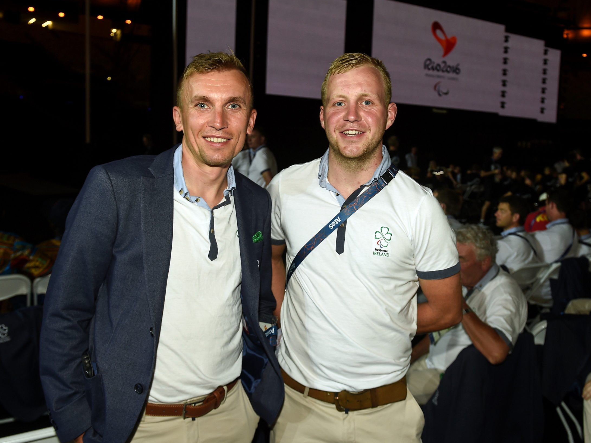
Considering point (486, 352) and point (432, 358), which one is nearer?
point (486, 352)

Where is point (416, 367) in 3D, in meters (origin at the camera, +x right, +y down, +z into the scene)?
(0.62, 0.74, 2.51)

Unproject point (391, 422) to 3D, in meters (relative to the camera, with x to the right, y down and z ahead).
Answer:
(0.30, 0.63, 1.54)

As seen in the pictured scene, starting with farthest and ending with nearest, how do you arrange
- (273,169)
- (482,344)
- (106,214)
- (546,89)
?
1. (546,89)
2. (273,169)
3. (482,344)
4. (106,214)

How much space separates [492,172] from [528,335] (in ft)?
26.5

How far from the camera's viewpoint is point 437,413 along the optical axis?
207cm

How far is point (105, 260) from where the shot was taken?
125 centimetres

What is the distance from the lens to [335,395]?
4.94ft

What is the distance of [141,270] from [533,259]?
3.86 meters

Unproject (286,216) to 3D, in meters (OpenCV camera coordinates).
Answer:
(-0.03, -0.02, 1.60)

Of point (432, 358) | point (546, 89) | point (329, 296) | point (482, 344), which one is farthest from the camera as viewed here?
point (546, 89)

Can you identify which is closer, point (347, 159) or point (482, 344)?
point (347, 159)

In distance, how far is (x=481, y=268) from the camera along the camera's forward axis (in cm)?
241

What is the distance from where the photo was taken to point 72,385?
48.6 inches

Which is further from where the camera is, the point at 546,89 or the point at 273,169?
the point at 546,89

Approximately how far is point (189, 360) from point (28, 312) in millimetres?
1499

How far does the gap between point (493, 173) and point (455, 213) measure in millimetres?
5349

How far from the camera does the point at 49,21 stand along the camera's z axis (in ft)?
23.1

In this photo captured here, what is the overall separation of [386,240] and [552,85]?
12.4 m

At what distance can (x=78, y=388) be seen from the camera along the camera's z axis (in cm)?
125

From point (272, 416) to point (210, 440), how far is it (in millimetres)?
203

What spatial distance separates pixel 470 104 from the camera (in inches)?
403

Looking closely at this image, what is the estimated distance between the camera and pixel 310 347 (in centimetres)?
152
